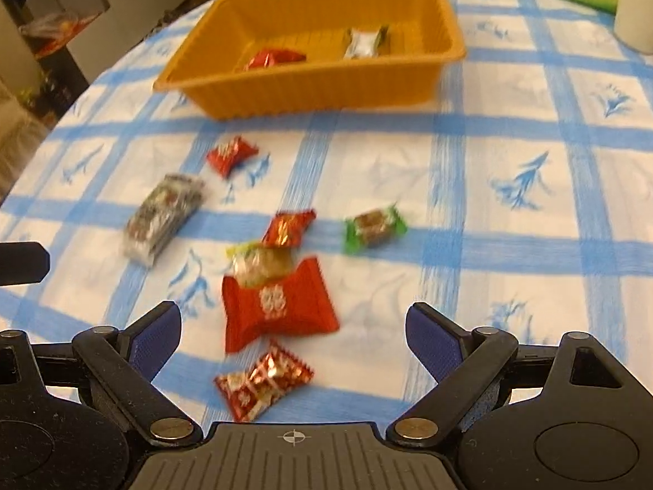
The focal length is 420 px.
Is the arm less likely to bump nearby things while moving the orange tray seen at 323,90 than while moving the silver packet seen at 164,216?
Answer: no
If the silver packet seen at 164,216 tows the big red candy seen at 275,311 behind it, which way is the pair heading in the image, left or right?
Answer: left
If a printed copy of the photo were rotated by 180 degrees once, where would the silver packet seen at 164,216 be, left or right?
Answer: right
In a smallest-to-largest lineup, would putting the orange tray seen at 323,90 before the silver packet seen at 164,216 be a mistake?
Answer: yes
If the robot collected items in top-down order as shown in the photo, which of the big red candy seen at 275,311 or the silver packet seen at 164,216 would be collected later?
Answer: the big red candy
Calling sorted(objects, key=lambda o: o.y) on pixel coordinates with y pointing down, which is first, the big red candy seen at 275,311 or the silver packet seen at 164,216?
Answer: the silver packet
